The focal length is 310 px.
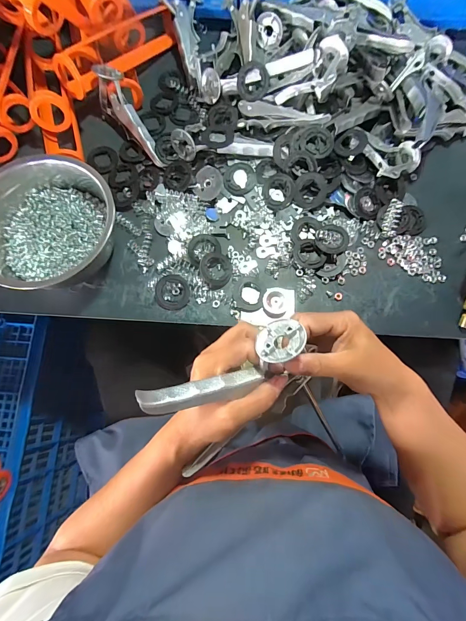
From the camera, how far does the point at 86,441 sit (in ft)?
1.554

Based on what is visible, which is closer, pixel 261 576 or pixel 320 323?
pixel 261 576

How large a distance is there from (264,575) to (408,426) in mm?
194

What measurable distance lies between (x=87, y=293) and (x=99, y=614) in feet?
1.185

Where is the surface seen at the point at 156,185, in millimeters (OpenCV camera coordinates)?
(-116, -190, 486)

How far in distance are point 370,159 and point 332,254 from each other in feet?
0.514

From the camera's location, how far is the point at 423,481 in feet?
1.036

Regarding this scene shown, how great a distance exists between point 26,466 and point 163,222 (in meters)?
0.557

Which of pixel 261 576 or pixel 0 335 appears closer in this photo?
pixel 261 576

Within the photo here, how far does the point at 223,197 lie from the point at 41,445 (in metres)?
0.625

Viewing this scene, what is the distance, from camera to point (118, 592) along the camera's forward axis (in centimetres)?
19.5

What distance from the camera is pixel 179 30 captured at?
1.718 feet

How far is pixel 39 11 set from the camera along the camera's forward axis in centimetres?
44.5

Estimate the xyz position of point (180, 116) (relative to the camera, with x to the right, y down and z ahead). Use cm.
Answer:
(-8.8, -32.4, 53.8)

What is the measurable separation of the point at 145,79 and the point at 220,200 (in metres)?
0.272

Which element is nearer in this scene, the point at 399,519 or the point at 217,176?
the point at 399,519

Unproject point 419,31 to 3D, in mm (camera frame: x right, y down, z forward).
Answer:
(297, -443, 510)

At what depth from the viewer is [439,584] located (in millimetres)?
194

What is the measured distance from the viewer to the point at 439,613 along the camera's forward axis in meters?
0.173

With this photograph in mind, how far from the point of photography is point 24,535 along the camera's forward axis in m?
0.598

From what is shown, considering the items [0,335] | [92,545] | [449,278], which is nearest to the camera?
[92,545]

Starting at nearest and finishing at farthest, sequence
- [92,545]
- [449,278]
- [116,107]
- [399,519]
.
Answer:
[399,519], [92,545], [449,278], [116,107]

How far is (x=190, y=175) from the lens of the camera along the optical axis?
470 mm
